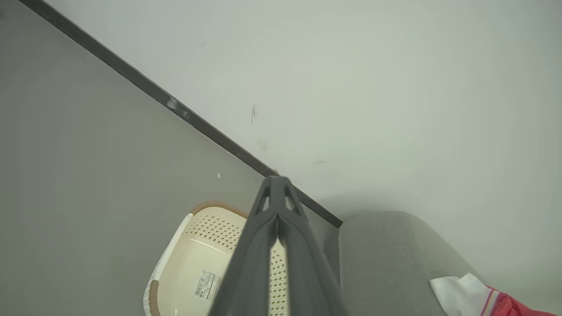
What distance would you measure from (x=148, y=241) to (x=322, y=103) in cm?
50.8

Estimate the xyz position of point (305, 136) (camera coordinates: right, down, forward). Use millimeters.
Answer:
(72, -61, 635)

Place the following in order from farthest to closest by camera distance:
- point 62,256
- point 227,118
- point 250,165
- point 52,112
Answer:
point 250,165 → point 227,118 → point 52,112 → point 62,256

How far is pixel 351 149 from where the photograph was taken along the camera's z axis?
0.637 metres

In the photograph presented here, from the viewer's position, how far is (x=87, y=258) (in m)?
0.361

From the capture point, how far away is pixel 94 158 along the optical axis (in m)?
0.444

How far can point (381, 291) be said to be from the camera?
49.4 cm

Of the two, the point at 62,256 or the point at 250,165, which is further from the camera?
the point at 250,165

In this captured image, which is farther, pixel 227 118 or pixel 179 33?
pixel 227 118

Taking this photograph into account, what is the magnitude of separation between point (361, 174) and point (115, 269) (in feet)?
2.167

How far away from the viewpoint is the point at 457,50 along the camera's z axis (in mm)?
418

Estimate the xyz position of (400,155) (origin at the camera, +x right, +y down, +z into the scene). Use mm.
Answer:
(347, -7, 618)

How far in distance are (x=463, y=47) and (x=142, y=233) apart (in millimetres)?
758

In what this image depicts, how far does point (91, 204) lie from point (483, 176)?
3.227ft

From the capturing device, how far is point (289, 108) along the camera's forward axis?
583 mm

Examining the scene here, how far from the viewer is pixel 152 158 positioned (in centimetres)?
53.1

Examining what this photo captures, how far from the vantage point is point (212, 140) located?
690 mm

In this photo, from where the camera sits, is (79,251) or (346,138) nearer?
(79,251)

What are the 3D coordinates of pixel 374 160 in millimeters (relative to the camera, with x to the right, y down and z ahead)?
(282, 9, 648)

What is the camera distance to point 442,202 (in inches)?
28.00

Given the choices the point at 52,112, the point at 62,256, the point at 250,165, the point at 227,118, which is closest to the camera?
the point at 62,256

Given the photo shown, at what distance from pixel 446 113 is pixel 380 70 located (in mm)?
203

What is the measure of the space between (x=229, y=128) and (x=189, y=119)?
0.126 metres
